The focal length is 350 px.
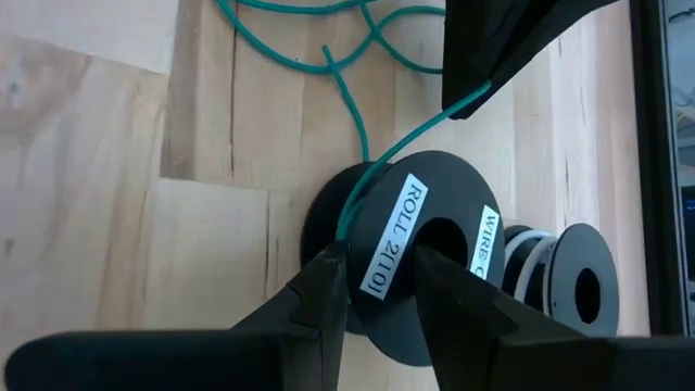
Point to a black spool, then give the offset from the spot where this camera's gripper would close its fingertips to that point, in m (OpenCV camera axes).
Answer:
(458, 190), offset (0.026, -0.021, 0.007)

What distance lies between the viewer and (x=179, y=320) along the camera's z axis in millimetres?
101

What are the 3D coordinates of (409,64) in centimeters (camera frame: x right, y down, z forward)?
(2.8, -6.1, 16.0)

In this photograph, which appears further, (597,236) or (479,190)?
(597,236)

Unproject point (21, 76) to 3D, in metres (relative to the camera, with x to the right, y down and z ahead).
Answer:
(-0.082, -0.030, 0.087)

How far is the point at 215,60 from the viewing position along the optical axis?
11.4cm

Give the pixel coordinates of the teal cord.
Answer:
(363,136)

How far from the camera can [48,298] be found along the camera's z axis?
0.281ft

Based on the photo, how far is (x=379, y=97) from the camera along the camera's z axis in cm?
15.0

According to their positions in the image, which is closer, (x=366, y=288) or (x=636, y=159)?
(x=366, y=288)

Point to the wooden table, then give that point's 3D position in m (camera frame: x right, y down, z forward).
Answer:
[98, 163], at (-0.068, -0.009, 0.094)

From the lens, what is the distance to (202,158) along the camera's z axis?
0.357 feet

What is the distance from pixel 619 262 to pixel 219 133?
0.295m

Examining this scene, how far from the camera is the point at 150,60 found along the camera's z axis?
0.338 ft

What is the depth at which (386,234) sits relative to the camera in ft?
0.333

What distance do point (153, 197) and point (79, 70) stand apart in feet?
0.126

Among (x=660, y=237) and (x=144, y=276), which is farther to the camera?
(x=660, y=237)

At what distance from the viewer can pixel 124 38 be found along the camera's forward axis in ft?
0.327

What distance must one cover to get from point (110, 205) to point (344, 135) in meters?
0.081

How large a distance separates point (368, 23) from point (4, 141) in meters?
0.128
